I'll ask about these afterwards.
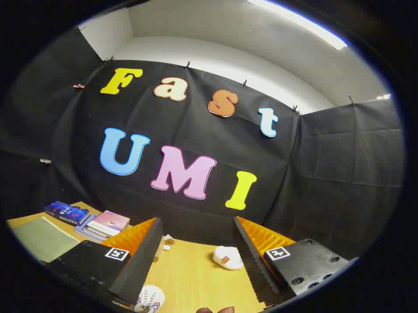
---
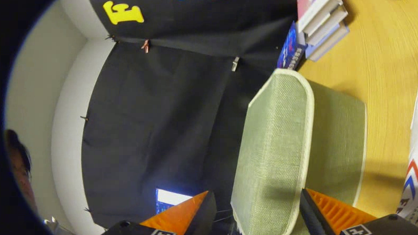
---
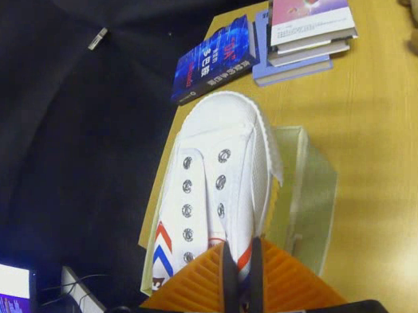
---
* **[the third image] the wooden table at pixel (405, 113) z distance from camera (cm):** 33
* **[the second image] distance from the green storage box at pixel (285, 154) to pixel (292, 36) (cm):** 51
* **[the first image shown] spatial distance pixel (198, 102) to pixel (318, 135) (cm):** 103
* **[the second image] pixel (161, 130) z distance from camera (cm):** 114
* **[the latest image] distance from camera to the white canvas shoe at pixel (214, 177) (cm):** 16
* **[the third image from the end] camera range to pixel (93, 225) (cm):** 42
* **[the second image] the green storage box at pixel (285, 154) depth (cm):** 18
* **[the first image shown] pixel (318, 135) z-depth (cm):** 93
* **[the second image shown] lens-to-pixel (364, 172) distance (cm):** 18
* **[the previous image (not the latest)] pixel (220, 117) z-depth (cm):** 111
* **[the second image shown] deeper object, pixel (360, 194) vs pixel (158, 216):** pixel (360, 194)
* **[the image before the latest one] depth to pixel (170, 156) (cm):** 111
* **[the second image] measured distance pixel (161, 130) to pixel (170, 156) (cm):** 20
